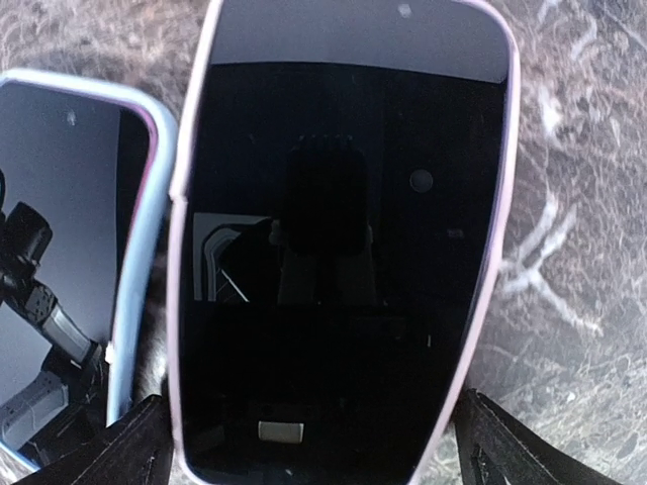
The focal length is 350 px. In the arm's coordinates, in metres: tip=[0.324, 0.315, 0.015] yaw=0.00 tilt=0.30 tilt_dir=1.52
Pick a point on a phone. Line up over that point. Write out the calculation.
Phone: at (345, 172)
Going straight down, the gripper lands at: (315, 419)
Gap right in the picture ~ 0.007 m
Gap up in the picture ~ 0.070 m
Picture right, in the arm's axes = (cos(yaw), sin(yaw)) = (cos(0.00), sin(0.00)) = (1.000, 0.000)
Picture up, in the arm's axes = (-sin(yaw), cos(yaw)) = (0.000, 1.000)
Move = gap right * picture right + gap up * picture up = 0.007 * (1.000, 0.000) + 0.070 * (0.000, 1.000) = (0.007, 0.070) m
New position = tip + move = (0.324, 0.315) + (0.007, 0.070) = (0.331, 0.385) m
Distance to move = sqrt(0.007**2 + 0.070**2) = 0.070 m
Already lined up (within 0.02 m)? 0.070 >= 0.02, so no
